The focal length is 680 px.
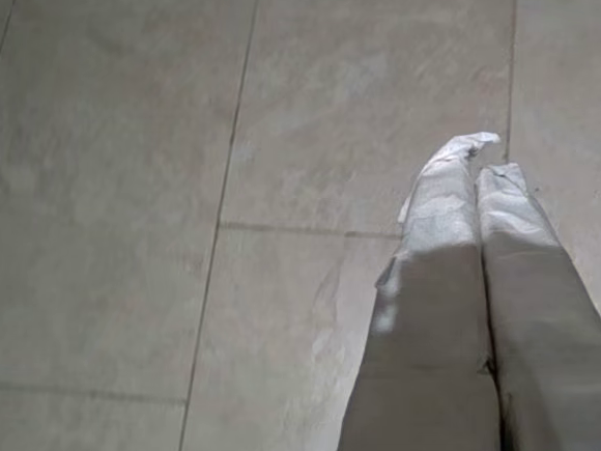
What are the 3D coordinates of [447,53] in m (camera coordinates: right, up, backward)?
(0.184, 0.222, -0.852)

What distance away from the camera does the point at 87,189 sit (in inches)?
36.42

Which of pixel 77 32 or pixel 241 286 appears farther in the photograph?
pixel 77 32

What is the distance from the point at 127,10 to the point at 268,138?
29.3 centimetres

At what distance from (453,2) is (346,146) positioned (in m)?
0.241

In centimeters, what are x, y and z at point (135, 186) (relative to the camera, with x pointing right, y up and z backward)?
(-21.2, 5.1, -91.0)

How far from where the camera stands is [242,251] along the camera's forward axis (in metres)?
0.850

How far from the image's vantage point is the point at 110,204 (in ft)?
2.986

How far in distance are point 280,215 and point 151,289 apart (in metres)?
0.180

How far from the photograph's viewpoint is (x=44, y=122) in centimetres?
96.8

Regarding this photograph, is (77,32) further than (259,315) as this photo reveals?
Yes

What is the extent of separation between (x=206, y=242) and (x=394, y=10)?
387mm

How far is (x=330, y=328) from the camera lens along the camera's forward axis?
797 mm

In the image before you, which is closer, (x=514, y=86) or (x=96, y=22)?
(x=514, y=86)

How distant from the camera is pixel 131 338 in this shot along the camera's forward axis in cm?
85.3

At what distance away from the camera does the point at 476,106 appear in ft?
2.697

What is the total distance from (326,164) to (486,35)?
26.4 cm

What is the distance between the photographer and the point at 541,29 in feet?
2.716

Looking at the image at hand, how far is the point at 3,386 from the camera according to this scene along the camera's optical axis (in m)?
0.875

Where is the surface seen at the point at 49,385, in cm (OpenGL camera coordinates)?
(-29.8, -19.0, -86.1)

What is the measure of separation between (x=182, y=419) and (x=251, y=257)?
201 mm
